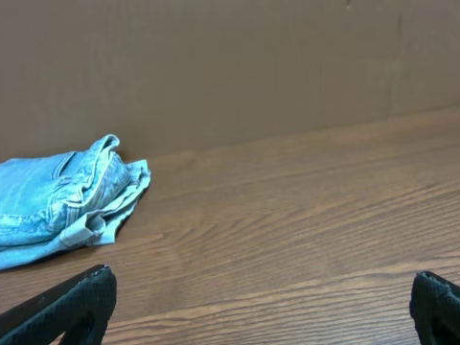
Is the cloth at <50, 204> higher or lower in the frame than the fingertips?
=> Higher.
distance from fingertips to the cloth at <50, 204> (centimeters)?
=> 42.6cm.
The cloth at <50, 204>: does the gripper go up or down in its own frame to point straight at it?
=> Down.
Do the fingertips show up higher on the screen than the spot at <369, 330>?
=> Yes.
